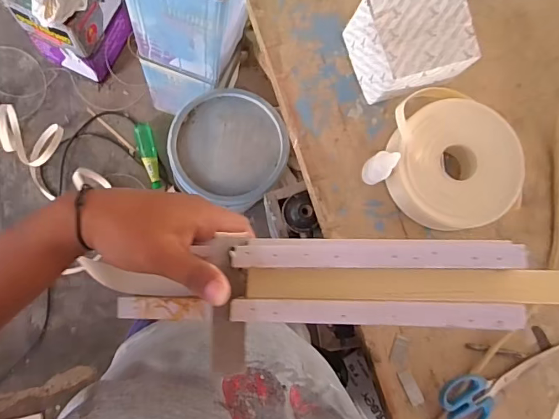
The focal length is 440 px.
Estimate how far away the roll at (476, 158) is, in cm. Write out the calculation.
Edges: (444, 88), (444, 231)
Physical size ~ 19.7 cm
Size in the image = 231 - 88 = 143 px
Distance = focal length * physical size / size in the image = 440 * 19.7 / 143 = 60.6 cm
